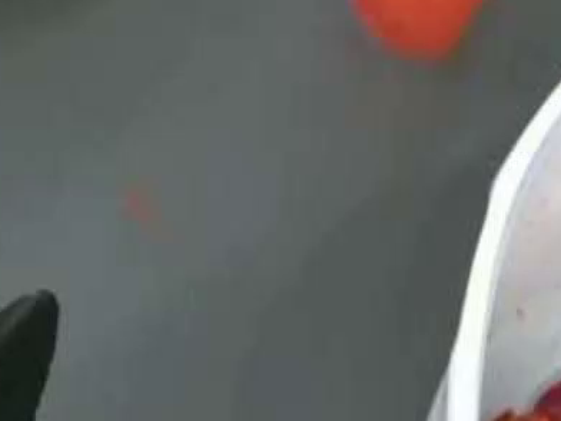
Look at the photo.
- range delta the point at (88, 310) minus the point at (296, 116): -0.04 m
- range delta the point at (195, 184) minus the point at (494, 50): -0.05 m
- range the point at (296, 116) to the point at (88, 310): 0.10 m
